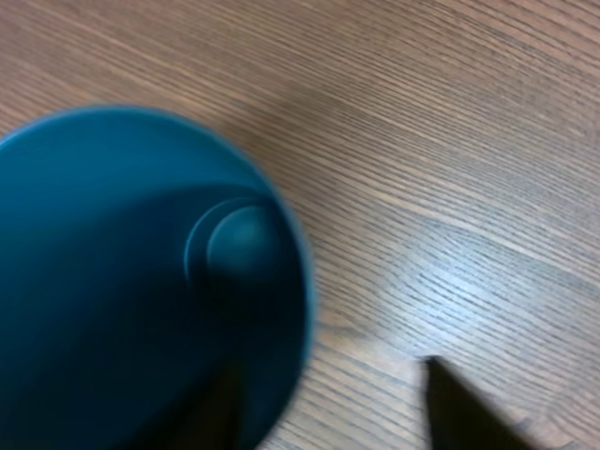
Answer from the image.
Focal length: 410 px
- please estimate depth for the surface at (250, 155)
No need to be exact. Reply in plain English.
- The surface at (250, 155) sits 26 centimeters from the camera.
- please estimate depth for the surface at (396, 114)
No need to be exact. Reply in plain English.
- The surface at (396, 114) sits 25 centimeters from the camera.
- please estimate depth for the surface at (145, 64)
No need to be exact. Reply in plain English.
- The surface at (145, 64) sits 27 centimeters from the camera.
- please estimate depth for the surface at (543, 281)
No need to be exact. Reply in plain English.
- The surface at (543, 281) sits 24 centimeters from the camera.
